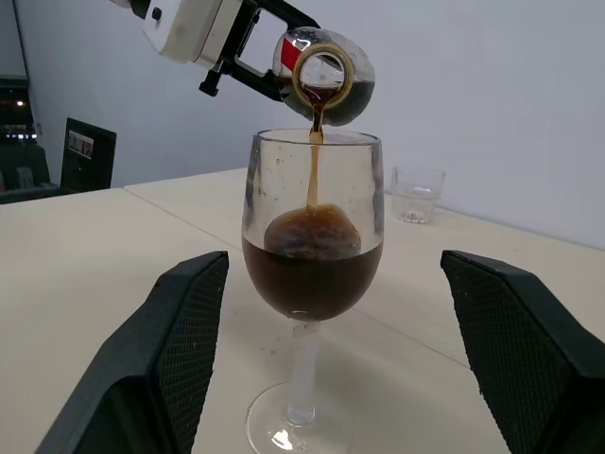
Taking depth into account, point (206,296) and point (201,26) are 6.1 inches apart.
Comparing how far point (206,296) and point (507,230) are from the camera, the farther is point (507,230).
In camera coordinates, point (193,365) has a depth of 2.9 inches.
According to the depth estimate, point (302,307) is 6.7 inches from the camera.
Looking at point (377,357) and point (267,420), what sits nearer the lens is point (267,420).
